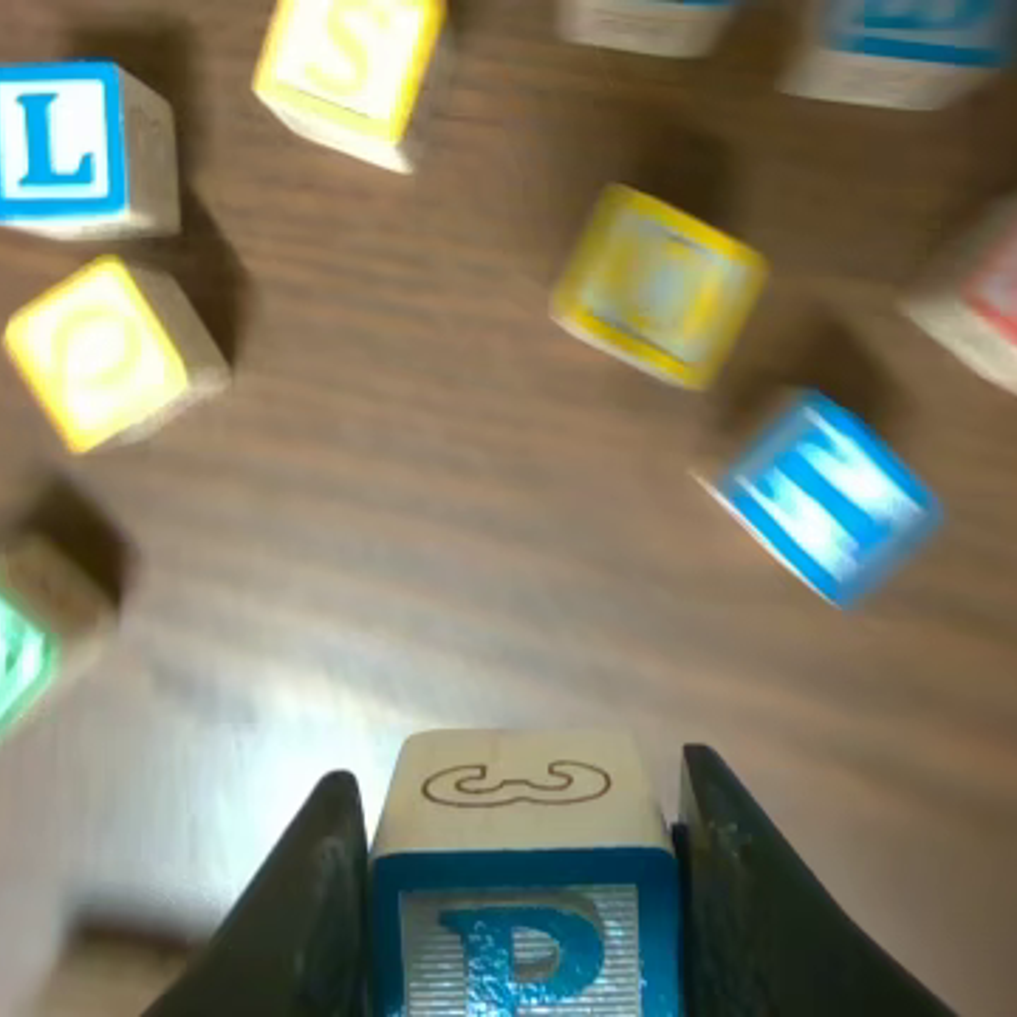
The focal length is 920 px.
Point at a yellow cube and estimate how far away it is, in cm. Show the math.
Pixel: (111, 343)
Edge pixels: (39, 402), (189, 305)
Apparent size = √((189 - 39)² + (402 - 305)²) = 179 px
Actual size ≈ 3.8 cm
Depth = focal length × actual size / apparent size = 920 × 3.8 / 179 = 19.5 cm
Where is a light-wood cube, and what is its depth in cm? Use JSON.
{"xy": [354, 60], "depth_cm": 18.3}
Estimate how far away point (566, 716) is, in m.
0.233
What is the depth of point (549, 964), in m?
0.083
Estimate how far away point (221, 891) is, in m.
0.243
